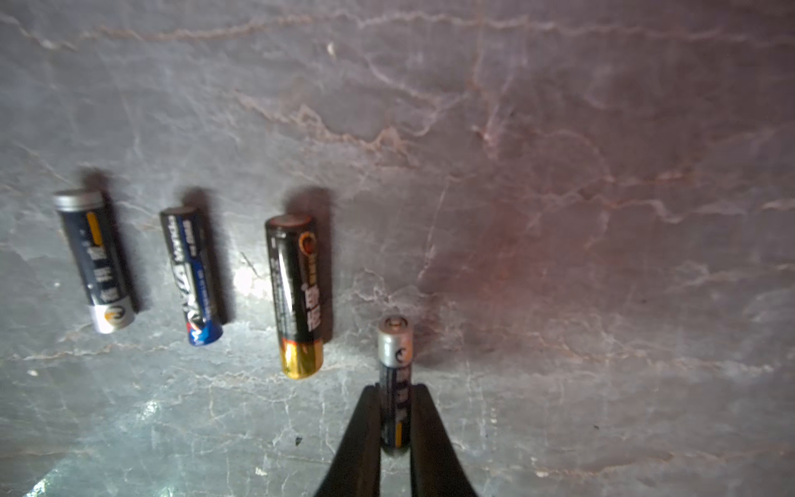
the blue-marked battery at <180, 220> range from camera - 79mm
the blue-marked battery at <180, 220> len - 42mm
